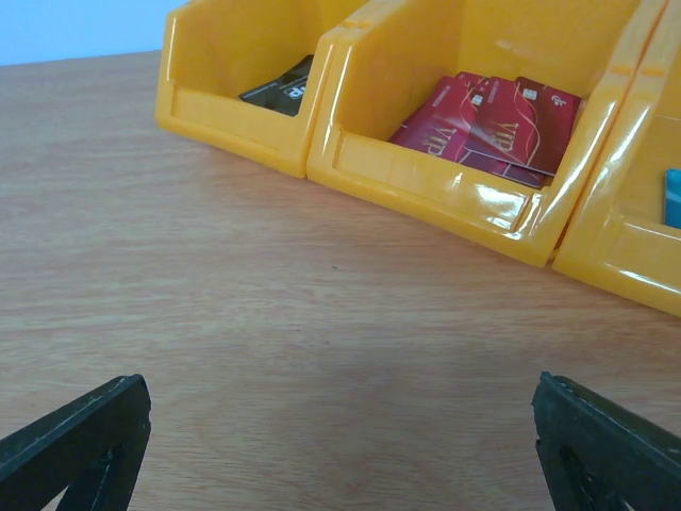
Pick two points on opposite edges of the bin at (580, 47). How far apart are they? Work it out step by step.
Actual size: about 12.2 cm
Opposite edges: (342, 34), (606, 135)
Apparent size = sqrt((606 - 342)^2 + (135 - 34)^2) = 283 px
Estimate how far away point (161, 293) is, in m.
0.207
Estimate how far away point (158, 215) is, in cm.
24.6
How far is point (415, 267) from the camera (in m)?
0.201
